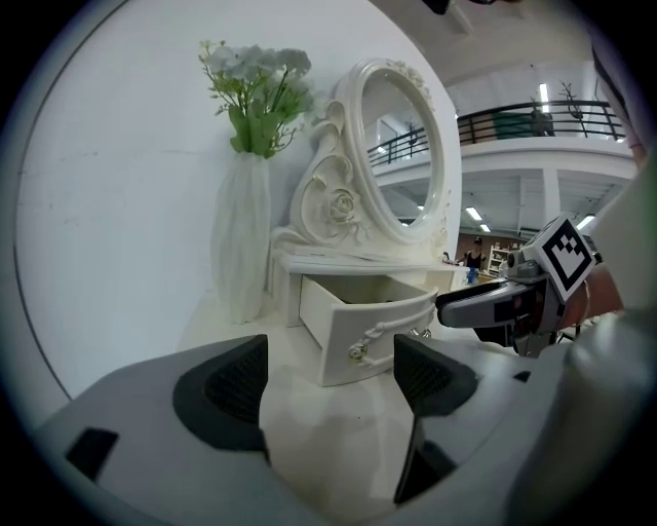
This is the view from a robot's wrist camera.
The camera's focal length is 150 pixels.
Q: Is the distance from the camera to the spot at pixel column 388, row 123 greater than the distance to the spot at pixel column 430, row 297? Answer yes or no.
A: Yes
Q: Assess if the white vase at column 241, row 248 is at a larger distance from the camera than the spot at pixel column 412, row 241. Answer yes or no.
A: No
Q: Next: the spot at pixel column 427, row 303 or the spot at pixel column 231, row 311, which is closer to the camera?
A: The spot at pixel column 427, row 303
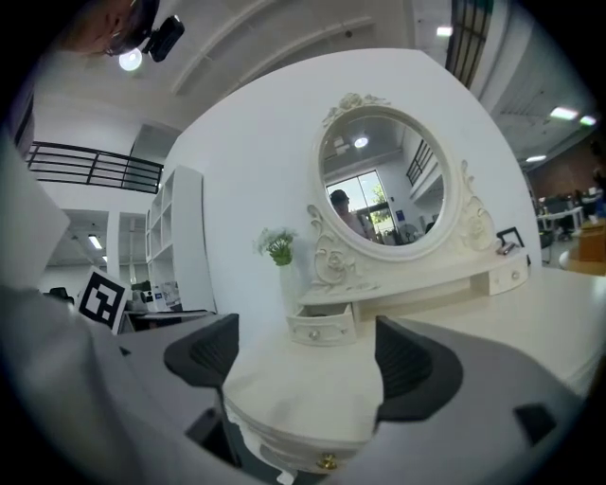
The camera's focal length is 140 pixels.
Q: Is the distance from the camera to the drawer at column 324, row 326 greater than the distance to the spot at pixel column 346, row 186? Answer yes or no.
A: No
Q: Assess if the spot at pixel column 347, row 113 is at a larger distance from the camera than the spot at pixel column 436, row 273. Answer yes or no.
A: Yes
Q: Next: the spot at pixel column 323, row 239 or the spot at pixel column 256, row 151, which is closer to the camera?
A: The spot at pixel column 323, row 239
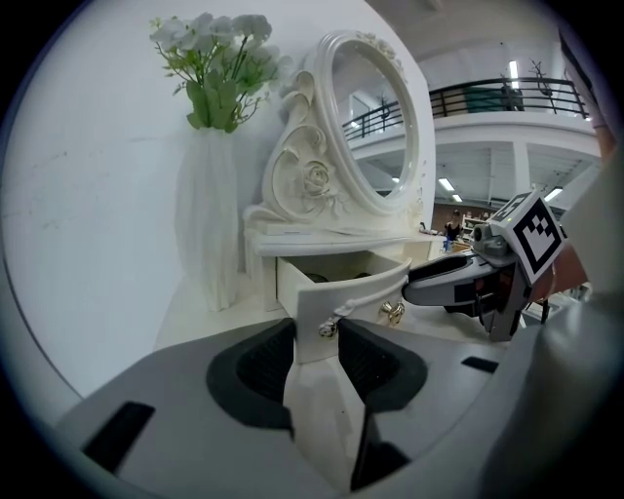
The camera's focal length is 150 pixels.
Q: Is the distance from the camera to the spot at pixel column 206, row 225 greater than the distance to the small brass knob at column 329, row 328? Answer yes or no.
A: Yes
Q: Assess if the drawer at column 350, row 292 is at a larger distance from the camera than the spot at pixel column 425, row 211. Answer yes or no.
A: No
Q: Next: the spot at pixel column 411, row 285 or the spot at pixel column 350, row 189, which is closer to the camera?
A: The spot at pixel column 411, row 285
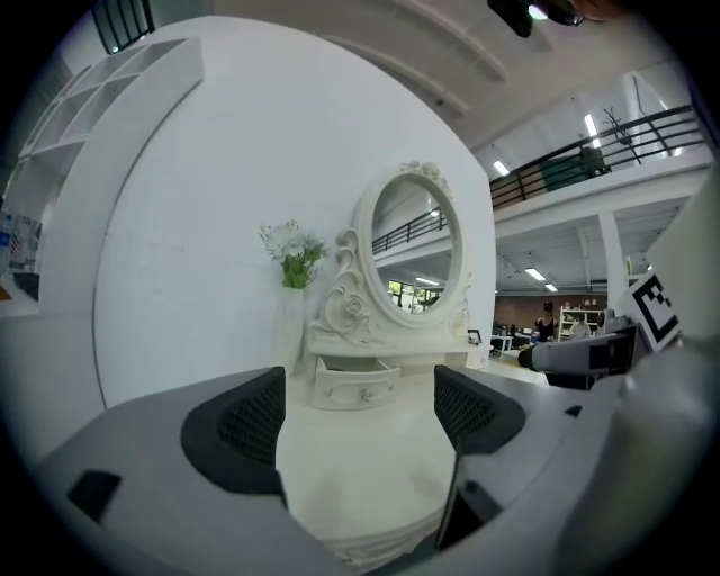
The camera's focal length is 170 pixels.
Q: Is the distance from the camera to the drawer at column 358, row 383 greater than the distance to the spot at pixel column 277, row 285? Answer yes or no.
A: No
Q: Next: the spot at pixel column 313, row 270 or the spot at pixel column 381, row 295, which is closer to the camera?
A: The spot at pixel column 313, row 270
